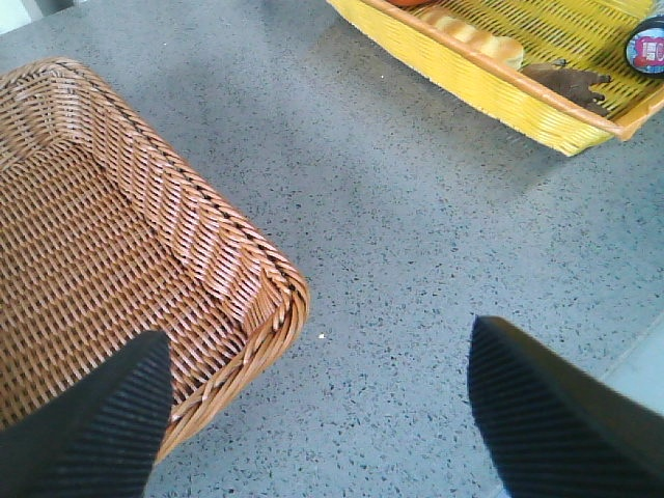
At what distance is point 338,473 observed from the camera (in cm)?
28.0

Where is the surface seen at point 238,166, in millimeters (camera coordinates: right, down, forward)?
(-79, -50, 426)

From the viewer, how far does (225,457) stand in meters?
0.288

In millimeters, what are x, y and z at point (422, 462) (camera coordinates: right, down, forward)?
(50, 130, 281)

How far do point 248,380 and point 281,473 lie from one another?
0.070 metres

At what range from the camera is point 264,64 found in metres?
0.512

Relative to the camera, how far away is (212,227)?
322 millimetres

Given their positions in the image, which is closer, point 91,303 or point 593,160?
point 91,303

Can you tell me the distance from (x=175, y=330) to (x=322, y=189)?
15.6 centimetres

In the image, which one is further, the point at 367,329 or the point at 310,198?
the point at 310,198

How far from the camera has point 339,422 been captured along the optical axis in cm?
29.6

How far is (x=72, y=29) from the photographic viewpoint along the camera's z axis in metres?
0.566

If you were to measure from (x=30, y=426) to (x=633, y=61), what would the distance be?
0.506 metres

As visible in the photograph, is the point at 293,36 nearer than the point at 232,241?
No

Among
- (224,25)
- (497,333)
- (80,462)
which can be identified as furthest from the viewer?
(224,25)

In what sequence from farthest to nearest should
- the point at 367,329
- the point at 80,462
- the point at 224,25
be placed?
the point at 224,25 → the point at 367,329 → the point at 80,462

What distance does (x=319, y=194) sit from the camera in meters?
0.402

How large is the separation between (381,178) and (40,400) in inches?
10.85

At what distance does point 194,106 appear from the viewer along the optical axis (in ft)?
1.567

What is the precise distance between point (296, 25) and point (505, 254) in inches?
13.56

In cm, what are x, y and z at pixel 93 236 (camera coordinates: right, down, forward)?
(-17.4, 0.7, 37.4)

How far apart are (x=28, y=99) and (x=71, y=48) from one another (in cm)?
15.6

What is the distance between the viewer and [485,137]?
16.88 inches
